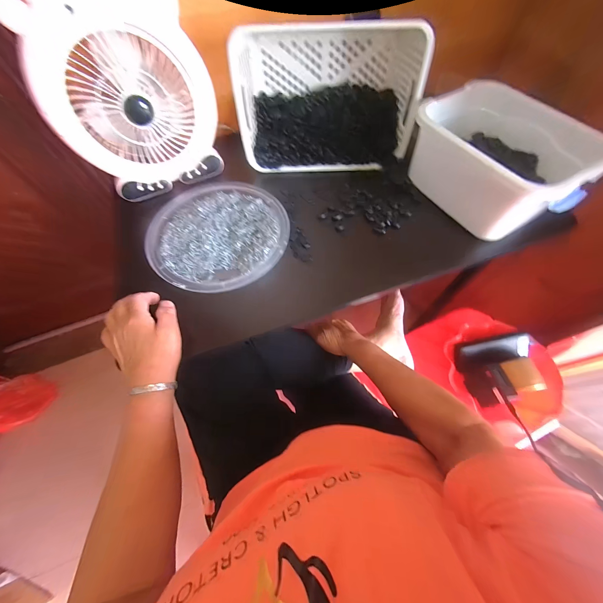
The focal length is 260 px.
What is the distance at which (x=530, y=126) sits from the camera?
434 mm

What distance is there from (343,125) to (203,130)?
268mm

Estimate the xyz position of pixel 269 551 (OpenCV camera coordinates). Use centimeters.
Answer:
(-2.3, 18.2, 18.8)

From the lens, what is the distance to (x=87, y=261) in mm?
1179

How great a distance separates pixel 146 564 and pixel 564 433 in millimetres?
1193

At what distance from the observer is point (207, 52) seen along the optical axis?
1.630 feet

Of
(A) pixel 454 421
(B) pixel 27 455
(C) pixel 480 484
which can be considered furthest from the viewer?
(B) pixel 27 455

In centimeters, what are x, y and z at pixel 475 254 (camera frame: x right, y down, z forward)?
(33.5, -9.0, 49.9)

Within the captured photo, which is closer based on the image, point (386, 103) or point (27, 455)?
point (386, 103)

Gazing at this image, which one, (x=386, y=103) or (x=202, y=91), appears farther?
(x=386, y=103)

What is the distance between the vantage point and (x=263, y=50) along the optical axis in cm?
47.1

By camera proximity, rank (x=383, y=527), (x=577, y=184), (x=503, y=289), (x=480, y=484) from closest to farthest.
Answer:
(x=383, y=527)
(x=480, y=484)
(x=577, y=184)
(x=503, y=289)

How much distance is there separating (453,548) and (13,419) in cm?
147.4

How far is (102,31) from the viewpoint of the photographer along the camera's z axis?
1.097ft

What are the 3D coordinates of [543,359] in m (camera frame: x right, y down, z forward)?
(0.526, 0.127, 0.564)

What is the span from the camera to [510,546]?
0.468ft

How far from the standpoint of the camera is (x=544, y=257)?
654mm

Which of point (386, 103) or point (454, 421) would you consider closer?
point (454, 421)

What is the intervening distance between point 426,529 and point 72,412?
4.683 feet

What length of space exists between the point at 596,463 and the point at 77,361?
1954mm

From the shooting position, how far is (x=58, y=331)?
122.3cm

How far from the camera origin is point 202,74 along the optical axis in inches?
16.63

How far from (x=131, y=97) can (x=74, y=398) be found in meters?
1.228
